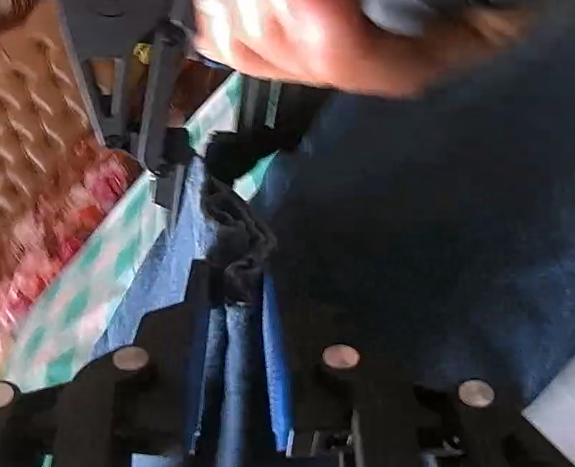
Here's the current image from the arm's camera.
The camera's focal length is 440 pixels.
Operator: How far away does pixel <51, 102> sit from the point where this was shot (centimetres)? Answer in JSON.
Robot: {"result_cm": 139.4}
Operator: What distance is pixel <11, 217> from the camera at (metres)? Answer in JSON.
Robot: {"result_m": 1.602}
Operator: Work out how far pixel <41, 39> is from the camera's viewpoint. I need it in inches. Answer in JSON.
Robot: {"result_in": 49.5}
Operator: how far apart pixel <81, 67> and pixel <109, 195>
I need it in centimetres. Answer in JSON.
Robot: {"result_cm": 97.5}
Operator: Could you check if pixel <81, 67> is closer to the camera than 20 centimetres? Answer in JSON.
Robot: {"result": true}
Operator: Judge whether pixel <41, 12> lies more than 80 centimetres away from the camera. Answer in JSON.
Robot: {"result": true}
